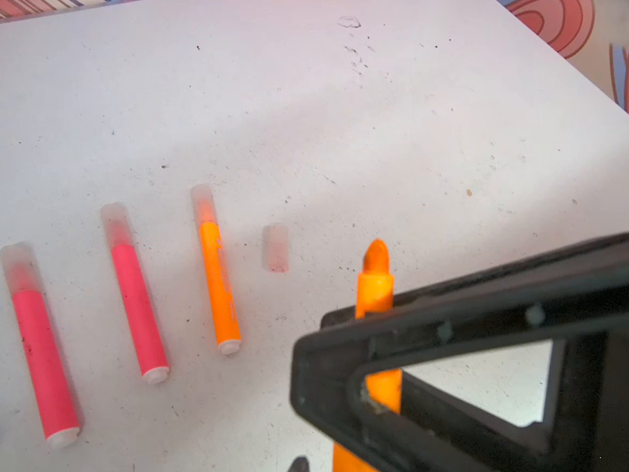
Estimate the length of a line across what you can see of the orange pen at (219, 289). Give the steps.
Actual span ~ 13.7 cm
Opposite edges: (200, 184), (231, 353)
Span in the image = sqrt((231 - 200)**2 + (353 - 184)**2) = 172 px
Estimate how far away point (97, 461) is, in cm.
21.4
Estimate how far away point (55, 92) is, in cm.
32.6
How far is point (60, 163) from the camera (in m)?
0.295
